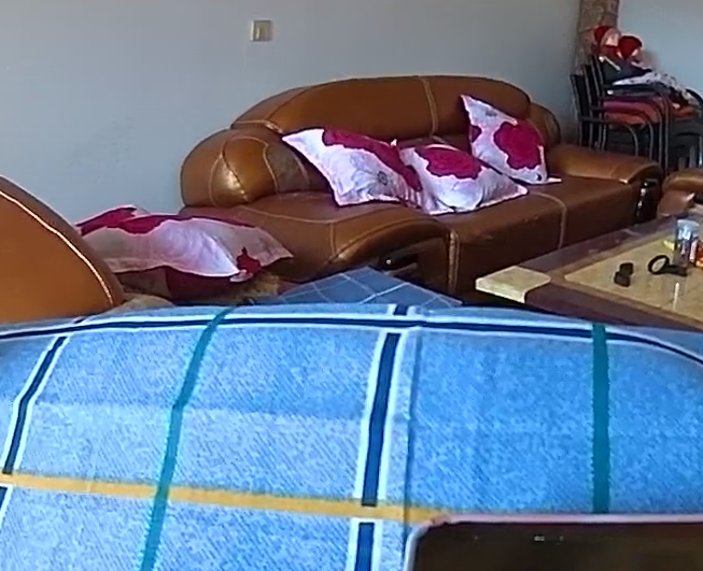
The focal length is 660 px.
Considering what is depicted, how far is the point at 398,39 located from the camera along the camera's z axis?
3.071 m

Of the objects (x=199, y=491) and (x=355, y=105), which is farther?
(x=355, y=105)

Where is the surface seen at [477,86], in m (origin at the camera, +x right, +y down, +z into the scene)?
(0.573, -1.014, 3.172)

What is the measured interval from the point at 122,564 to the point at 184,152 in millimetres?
2418

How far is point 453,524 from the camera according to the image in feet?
0.557

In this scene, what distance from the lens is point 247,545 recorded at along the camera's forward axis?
214 mm

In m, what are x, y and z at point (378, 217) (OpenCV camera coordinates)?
(0.076, -0.206, 2.006)

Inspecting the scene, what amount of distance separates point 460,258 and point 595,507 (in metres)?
1.940

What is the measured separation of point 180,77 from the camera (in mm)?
2391

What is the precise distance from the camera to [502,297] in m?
1.443

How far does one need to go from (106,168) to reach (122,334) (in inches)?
86.19

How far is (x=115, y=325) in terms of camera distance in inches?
11.47

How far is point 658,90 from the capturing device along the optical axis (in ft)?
11.115

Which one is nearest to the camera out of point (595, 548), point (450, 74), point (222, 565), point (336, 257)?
point (595, 548)

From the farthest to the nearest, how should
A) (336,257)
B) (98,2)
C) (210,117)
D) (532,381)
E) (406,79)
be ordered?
(406,79) > (210,117) > (98,2) > (336,257) > (532,381)

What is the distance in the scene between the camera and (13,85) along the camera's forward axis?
76.92 inches

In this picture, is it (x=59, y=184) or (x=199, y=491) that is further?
(x=59, y=184)

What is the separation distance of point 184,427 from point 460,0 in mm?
3476

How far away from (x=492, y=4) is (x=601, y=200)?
1.452 metres

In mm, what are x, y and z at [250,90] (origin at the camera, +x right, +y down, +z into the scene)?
(-439, -804, 2616)

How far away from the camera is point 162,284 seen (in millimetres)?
1317

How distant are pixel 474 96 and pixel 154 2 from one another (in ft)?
5.220

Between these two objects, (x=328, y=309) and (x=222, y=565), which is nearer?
(x=222, y=565)
